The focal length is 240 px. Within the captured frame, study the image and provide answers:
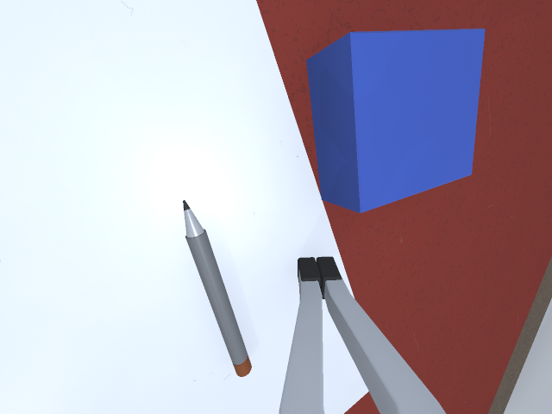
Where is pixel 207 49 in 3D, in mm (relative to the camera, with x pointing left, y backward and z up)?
(28, -97, 64)

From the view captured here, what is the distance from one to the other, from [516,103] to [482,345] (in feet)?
0.83

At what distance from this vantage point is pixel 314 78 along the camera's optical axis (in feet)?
0.36

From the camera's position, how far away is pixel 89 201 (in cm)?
9.3

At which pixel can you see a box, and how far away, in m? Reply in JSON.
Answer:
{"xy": [394, 113], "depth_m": 0.101}

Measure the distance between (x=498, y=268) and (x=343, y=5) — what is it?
27.9 centimetres

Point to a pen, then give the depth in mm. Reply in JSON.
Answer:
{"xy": [216, 291], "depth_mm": 112}

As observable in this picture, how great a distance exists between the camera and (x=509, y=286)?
0.854ft

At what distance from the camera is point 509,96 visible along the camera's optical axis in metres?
0.18

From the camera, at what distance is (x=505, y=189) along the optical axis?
0.696 ft

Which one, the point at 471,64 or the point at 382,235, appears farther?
the point at 382,235

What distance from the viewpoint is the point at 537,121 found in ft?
0.68

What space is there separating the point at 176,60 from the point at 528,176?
12.02 inches

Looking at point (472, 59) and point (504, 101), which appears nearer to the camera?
point (472, 59)

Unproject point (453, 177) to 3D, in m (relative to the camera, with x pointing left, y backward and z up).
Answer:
(-0.094, -0.126, 0.016)

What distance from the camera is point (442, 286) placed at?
0.679 ft

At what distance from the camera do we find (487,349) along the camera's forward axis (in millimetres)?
275

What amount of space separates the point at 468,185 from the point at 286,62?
0.17 metres
